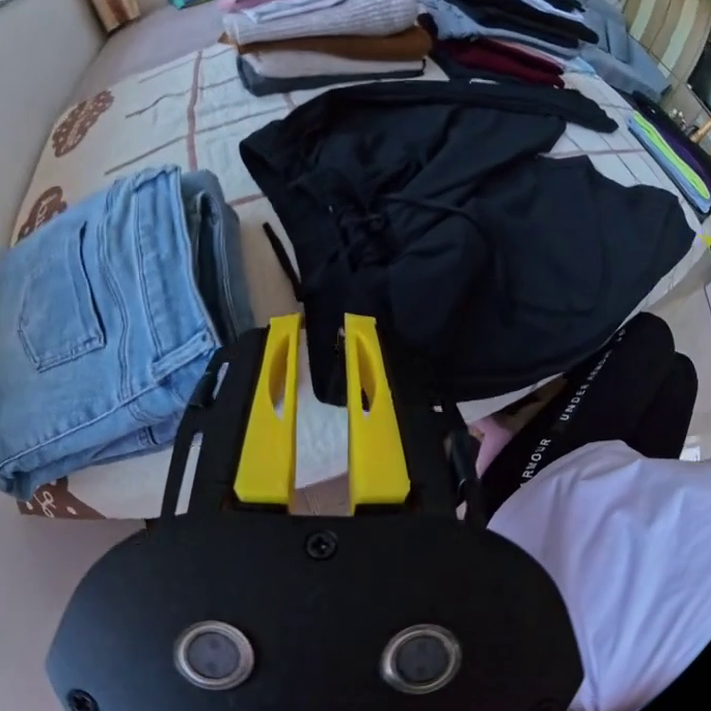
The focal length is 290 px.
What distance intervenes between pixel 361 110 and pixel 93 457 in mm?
738

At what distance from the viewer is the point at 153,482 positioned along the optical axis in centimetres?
33.6

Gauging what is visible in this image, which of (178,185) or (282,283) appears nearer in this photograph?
(178,185)

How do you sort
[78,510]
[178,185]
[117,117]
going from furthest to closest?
[117,117] > [78,510] > [178,185]

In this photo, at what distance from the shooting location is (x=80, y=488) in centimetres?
31.4

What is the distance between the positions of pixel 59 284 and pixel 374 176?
47.9 centimetres

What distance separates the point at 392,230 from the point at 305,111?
281 mm

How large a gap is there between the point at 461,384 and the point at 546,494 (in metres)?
0.229

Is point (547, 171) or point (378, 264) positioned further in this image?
point (547, 171)

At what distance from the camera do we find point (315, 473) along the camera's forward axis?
0.370 m

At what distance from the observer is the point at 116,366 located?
0.778ft

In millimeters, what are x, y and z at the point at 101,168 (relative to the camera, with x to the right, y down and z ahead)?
(-574, -423, 404)

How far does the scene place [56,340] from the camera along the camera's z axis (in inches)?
9.35

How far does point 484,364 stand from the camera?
0.385 metres

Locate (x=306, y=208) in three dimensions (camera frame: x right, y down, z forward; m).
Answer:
(-0.066, -0.211, 0.379)

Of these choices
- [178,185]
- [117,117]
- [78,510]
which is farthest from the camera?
[117,117]

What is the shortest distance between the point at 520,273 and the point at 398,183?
0.771 ft

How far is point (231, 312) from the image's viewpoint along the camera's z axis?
25.5 cm

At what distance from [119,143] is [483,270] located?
32.62 inches

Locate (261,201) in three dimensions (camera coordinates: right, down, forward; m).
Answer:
(-0.149, -0.250, 0.413)

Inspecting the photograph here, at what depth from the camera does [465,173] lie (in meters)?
0.419

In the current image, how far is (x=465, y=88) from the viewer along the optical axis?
0.492 meters

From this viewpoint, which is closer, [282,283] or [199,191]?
[199,191]
